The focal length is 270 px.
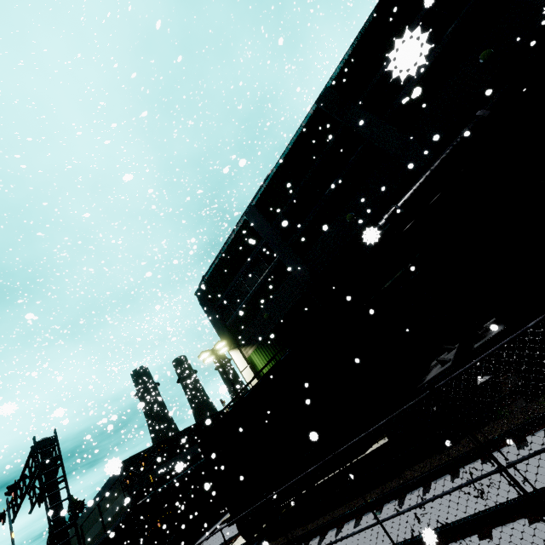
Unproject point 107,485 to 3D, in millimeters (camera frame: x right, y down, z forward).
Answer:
(-19898, 25759, 32906)

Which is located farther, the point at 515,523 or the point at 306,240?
the point at 306,240

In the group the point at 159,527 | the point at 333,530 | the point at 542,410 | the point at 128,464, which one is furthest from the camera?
the point at 128,464

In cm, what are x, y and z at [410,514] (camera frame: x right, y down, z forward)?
(296, 519, 584)

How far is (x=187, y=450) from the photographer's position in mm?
35625

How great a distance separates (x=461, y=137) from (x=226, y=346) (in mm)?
17789

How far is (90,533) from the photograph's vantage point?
36875 millimetres

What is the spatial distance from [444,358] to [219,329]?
15534 millimetres

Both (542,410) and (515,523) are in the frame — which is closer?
(515,523)

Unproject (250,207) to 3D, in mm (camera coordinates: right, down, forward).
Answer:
(-1480, -4441, 18578)

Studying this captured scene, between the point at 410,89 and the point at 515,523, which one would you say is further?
the point at 410,89

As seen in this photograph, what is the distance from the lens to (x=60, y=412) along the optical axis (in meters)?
5.28

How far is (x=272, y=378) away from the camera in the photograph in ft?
36.7

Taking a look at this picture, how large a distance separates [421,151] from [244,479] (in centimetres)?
1666

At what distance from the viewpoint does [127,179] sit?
4.36 m

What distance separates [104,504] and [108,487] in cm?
376

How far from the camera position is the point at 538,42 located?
10.1 metres

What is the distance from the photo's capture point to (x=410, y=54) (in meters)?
1.03

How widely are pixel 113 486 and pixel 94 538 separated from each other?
11138 millimetres

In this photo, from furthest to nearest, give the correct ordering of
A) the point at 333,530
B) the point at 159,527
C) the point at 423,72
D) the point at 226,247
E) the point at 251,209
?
the point at 159,527, the point at 226,247, the point at 251,209, the point at 423,72, the point at 333,530

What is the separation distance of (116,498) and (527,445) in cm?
4254

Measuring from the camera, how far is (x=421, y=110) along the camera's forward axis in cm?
1241

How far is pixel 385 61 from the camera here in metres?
13.4
